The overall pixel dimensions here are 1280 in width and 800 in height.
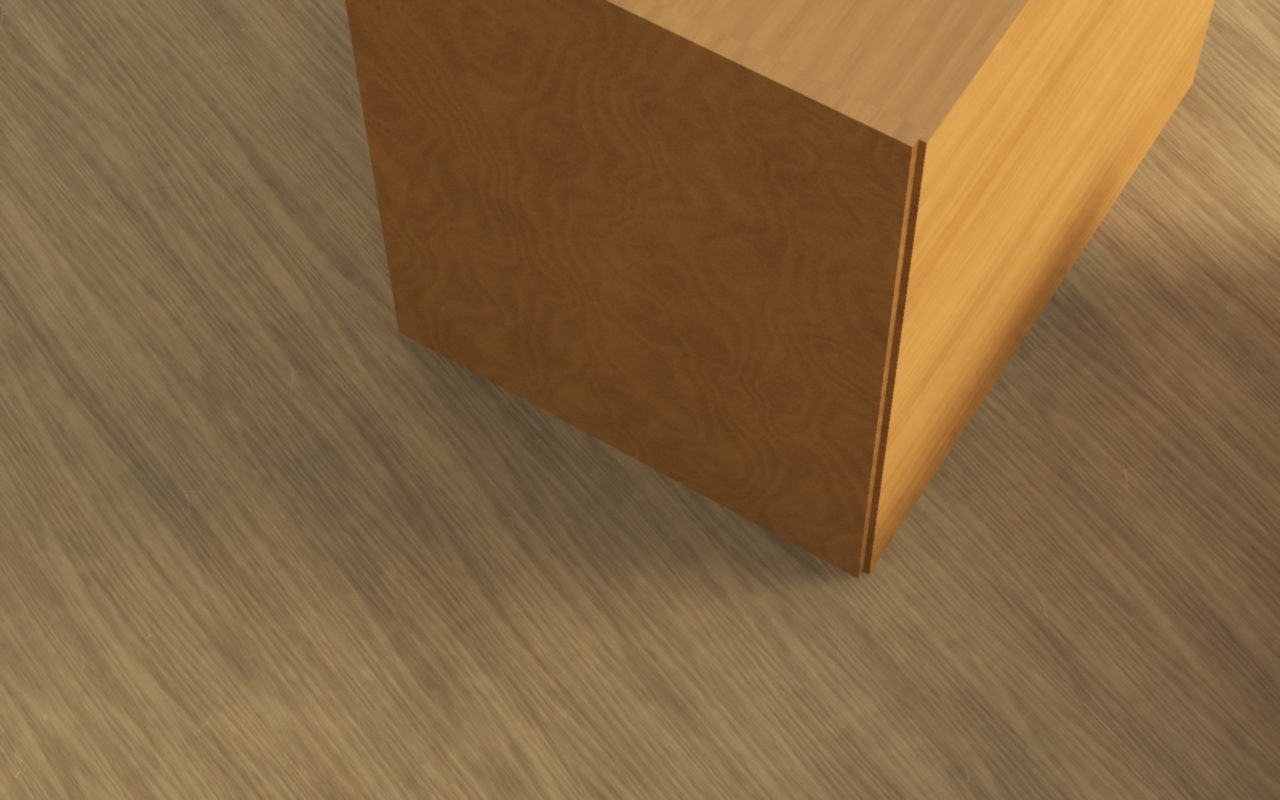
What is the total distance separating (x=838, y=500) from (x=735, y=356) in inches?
3.72

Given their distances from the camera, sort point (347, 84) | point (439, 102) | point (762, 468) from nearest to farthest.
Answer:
point (439, 102), point (762, 468), point (347, 84)

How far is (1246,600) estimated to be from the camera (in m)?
1.245

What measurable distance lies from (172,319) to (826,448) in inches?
14.38

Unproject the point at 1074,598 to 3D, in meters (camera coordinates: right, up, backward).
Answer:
(0.206, -0.094, -1.247)

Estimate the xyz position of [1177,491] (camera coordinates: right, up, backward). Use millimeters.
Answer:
(261, -44, -1277)

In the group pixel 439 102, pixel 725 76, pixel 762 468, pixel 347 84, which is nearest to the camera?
pixel 725 76

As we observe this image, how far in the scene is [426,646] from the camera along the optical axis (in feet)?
4.059

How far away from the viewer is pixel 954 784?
1197 mm

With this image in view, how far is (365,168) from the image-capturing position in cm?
138.6

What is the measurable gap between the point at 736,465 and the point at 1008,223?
0.177 meters

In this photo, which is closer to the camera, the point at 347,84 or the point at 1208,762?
the point at 1208,762

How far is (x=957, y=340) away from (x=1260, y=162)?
288mm

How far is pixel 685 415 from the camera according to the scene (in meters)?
1.226

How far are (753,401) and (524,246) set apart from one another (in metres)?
0.125

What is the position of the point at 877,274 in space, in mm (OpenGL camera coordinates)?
(94, 50, -1044)

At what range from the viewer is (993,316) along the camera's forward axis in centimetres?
122.8

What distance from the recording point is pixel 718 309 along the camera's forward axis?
113.4cm

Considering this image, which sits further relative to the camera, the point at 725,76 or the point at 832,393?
the point at 832,393

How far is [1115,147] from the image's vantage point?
1301mm

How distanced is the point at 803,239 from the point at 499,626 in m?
0.287

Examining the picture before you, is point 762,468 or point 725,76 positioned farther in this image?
point 762,468

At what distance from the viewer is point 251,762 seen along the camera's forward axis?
1.207 m
